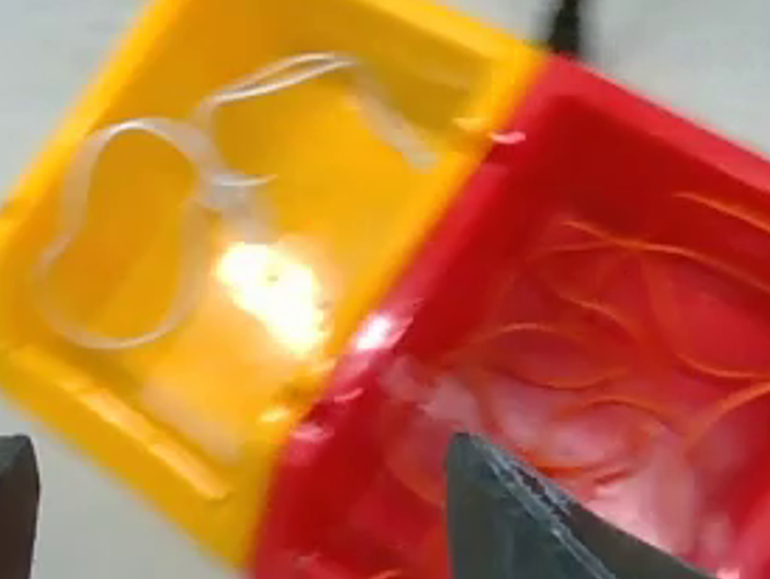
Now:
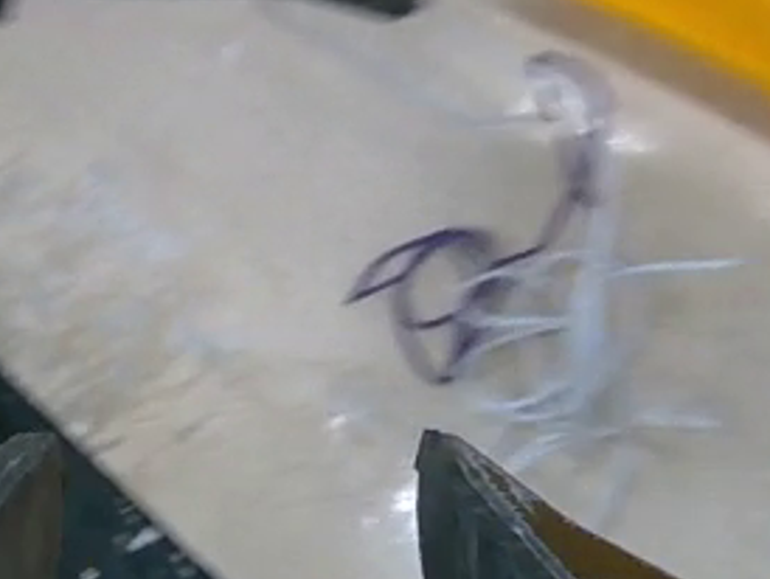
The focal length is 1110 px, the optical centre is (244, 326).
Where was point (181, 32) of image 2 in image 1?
out of view
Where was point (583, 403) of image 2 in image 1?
out of view
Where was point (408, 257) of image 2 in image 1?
out of view
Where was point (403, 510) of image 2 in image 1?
out of view
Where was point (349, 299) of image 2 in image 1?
out of view
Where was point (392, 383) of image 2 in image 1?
out of view
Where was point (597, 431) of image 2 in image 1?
out of view
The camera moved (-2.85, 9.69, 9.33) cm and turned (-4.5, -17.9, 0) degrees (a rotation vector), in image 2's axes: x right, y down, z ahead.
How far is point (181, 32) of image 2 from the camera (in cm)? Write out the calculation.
Same point in image 1: out of view, so can't triangulate
Depth by eye ≈ 40.1 cm
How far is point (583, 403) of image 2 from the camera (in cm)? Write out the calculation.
Same point in image 1: out of view, so can't triangulate
Depth by eye ≈ 29.8 cm
